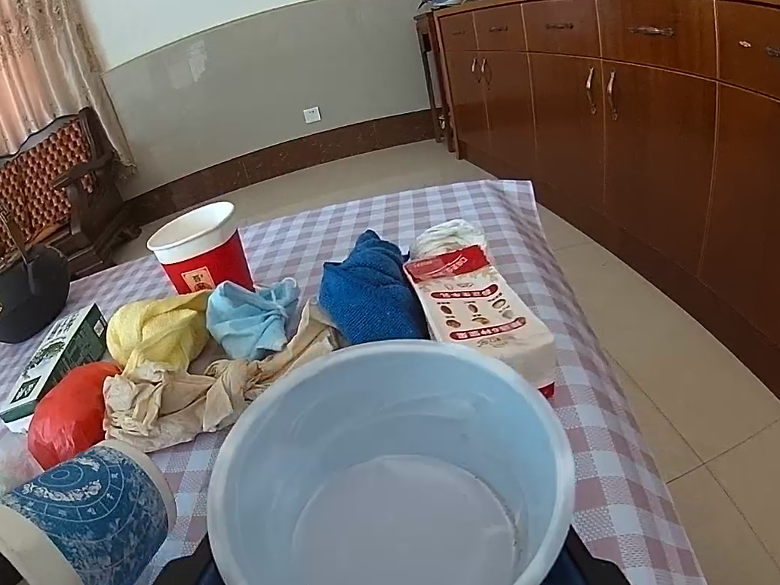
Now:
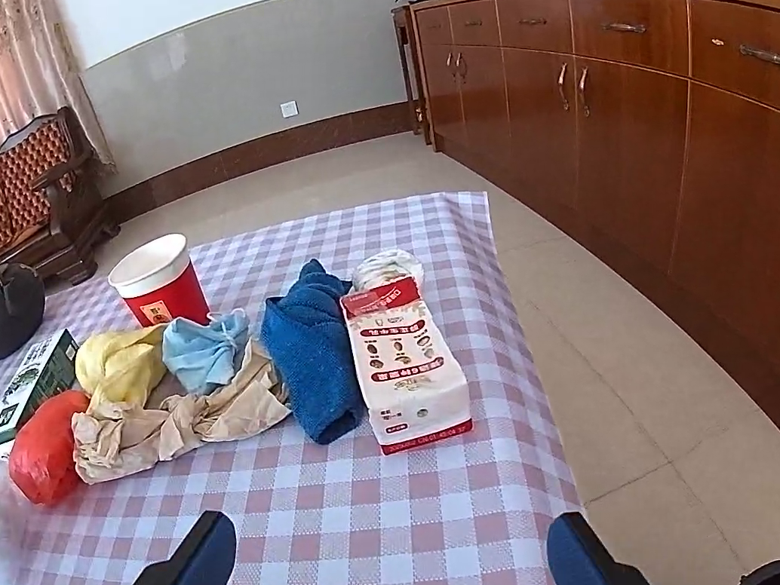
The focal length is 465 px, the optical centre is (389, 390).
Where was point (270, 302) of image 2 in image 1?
[330, 266]
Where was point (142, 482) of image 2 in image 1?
[181, 456]
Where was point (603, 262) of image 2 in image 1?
[631, 268]
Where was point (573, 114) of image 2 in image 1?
[601, 118]
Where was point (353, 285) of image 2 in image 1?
[411, 256]
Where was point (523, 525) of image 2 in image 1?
[618, 490]
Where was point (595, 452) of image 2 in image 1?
hidden
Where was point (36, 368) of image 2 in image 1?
[61, 341]
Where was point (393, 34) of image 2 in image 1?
[416, 41]
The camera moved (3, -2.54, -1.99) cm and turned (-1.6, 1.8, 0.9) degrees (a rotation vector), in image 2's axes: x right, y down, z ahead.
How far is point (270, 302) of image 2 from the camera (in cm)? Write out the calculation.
In image 1: (330, 266)
Lens distortion: small
Corrected for the turn = (330, 266) rotated by (1.6, -1.8, -0.9) degrees = (312, 252)
Shift in y = 252 - 302 = -50 px
Pixels from centre = 252 - 390 = -138 px
Depth = (focal length * move down - pixels from centre * move ahead) / shift = (465 * (-2.54) - (-138) * (-1.99)) / (-50) = (-1181.1 - 274.62) / (-50) = -1455.72 / (-50) = 29.1 cm
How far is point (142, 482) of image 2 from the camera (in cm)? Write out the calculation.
In image 1: (181, 456)
Lens distortion: too large to triangulate
Depth ~ 25.7 cm
